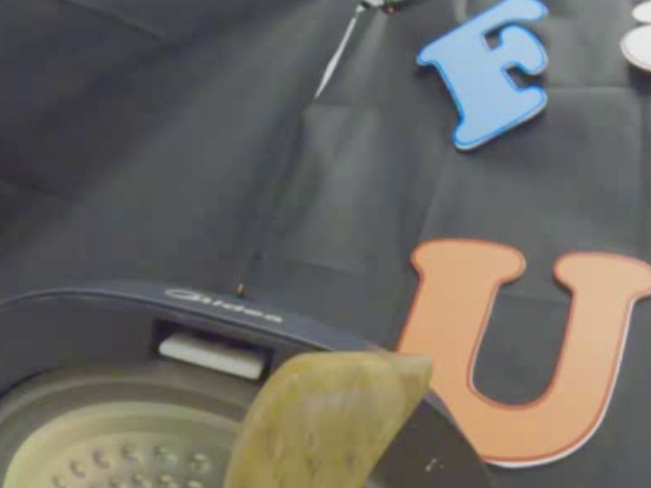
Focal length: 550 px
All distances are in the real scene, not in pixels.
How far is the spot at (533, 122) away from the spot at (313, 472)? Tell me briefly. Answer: approx 85.9 cm
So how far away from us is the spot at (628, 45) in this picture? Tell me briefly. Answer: 77.1 cm, roughly.
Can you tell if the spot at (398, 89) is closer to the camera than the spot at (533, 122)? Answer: no
